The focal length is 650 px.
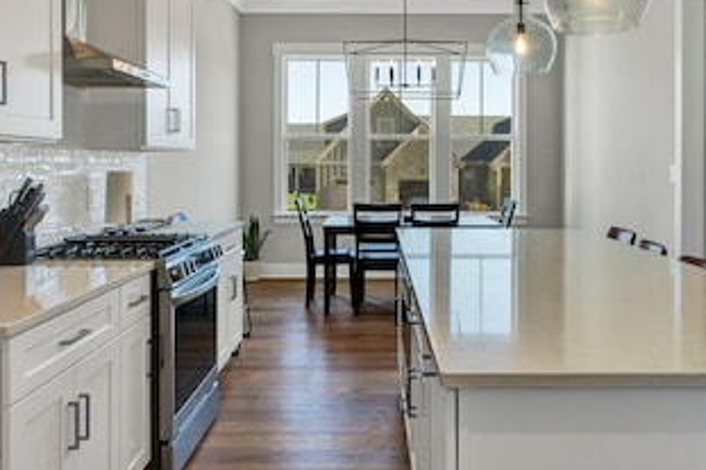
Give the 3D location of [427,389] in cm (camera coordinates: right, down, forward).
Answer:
(20, 39, 174)

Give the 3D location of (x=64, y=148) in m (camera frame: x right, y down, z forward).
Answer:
(-1.42, -0.44, 3.24)

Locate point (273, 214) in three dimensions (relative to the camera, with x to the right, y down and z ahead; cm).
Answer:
(-82, -25, 689)

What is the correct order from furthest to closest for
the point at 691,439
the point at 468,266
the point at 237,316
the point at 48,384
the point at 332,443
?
the point at 237,316, the point at 332,443, the point at 468,266, the point at 48,384, the point at 691,439

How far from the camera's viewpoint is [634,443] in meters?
1.26

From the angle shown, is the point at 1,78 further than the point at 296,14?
No

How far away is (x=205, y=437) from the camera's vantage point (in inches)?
122

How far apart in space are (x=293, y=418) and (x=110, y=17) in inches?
87.7

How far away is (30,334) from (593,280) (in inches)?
65.7

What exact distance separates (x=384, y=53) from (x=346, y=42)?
1.39ft

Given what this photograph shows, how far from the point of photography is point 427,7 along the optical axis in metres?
6.43

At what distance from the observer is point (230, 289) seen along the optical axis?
3.94m

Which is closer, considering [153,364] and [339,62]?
[153,364]

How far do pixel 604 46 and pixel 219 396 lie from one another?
424 centimetres

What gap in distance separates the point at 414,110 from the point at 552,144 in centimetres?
151

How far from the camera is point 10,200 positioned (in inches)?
109

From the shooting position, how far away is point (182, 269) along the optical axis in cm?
272

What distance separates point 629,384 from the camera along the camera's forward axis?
1.21m

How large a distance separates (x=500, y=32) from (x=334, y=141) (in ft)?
11.8

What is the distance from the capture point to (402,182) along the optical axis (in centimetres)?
692

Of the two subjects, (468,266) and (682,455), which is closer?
(682,455)

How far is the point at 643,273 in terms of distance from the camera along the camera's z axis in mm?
2270

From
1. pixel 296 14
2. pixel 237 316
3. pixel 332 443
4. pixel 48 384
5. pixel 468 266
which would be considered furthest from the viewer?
pixel 296 14
